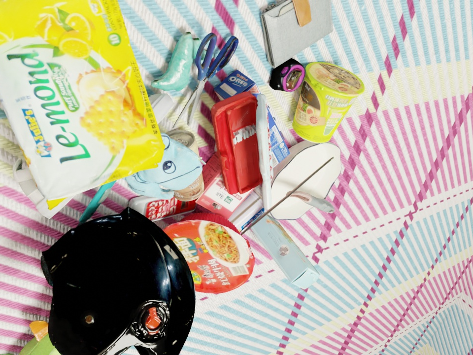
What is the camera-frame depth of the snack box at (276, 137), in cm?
79.5
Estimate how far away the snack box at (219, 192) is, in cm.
85.1
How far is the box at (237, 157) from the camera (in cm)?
72.8
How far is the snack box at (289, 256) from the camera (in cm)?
98.9
